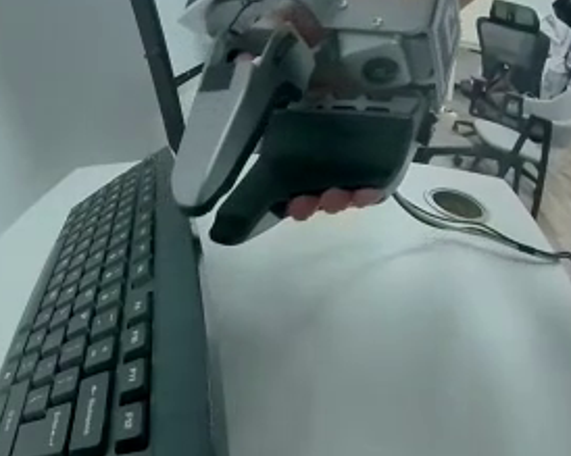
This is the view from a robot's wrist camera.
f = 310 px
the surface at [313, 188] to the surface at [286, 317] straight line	8.4 centimeters
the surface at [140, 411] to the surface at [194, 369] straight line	2.6 centimeters
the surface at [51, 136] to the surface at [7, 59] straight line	18.1 centimeters
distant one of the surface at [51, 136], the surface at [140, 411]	the surface at [51, 136]
